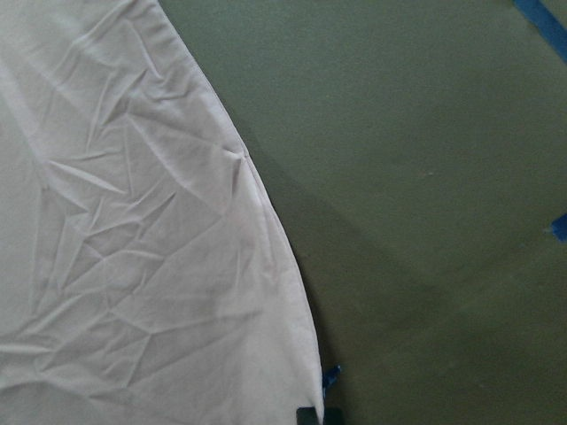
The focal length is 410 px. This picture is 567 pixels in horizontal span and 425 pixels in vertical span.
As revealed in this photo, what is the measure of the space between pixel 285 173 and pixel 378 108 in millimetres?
58

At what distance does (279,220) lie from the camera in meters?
0.213

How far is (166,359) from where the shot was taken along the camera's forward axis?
0.218 m

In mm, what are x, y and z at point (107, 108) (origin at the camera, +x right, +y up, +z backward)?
(-103, 60, -239)

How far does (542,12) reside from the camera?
20.0cm

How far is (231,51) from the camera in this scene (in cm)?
22.9

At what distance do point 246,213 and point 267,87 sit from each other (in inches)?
2.76

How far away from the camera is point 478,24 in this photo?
205 mm

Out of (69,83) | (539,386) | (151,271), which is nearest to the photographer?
(539,386)

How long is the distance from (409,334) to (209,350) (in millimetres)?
102

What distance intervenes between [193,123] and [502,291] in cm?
17.9

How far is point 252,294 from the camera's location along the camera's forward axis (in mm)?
212

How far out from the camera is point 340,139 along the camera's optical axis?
0.698 ft

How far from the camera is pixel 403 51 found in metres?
0.211

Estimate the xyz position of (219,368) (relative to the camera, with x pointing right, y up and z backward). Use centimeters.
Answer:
(-3.4, -8.2, -21.2)

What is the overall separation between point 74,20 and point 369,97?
0.608ft

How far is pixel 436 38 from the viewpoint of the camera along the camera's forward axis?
20.9 cm

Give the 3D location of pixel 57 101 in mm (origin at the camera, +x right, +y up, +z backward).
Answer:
(-136, 66, -245)

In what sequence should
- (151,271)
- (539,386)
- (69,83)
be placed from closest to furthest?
(539,386) → (151,271) → (69,83)

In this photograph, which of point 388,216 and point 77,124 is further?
point 77,124

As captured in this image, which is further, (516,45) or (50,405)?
(50,405)

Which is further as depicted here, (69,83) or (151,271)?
(69,83)

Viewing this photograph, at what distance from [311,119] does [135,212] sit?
4.35 inches
